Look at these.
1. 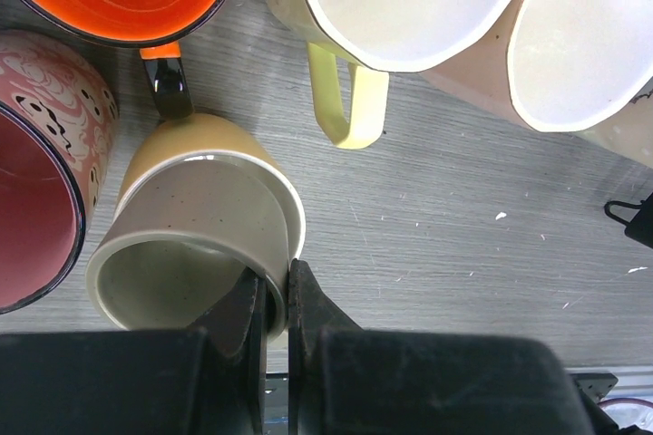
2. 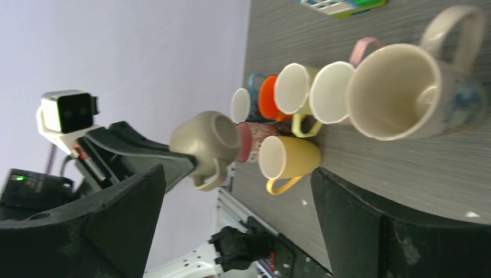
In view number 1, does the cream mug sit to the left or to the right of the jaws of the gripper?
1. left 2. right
1
